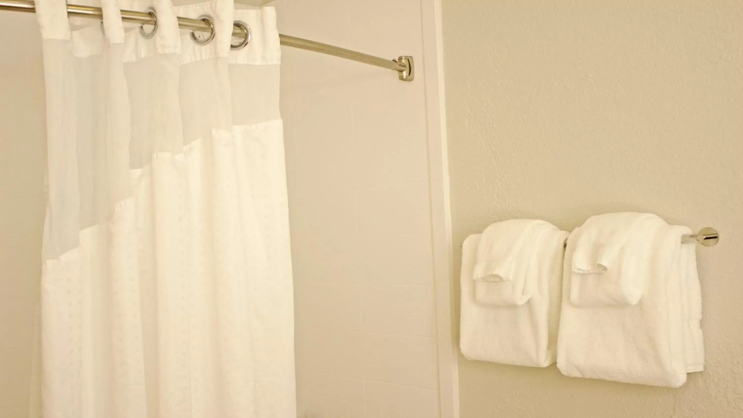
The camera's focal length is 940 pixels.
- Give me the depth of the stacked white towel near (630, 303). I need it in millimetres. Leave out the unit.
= 2070
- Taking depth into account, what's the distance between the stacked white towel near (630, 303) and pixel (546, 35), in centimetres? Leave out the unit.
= 72.7
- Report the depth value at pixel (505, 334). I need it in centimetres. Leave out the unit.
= 231.5
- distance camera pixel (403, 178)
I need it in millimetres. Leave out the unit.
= 2671
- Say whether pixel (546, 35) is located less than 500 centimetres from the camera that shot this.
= Yes.
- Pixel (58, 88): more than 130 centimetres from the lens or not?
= Yes.
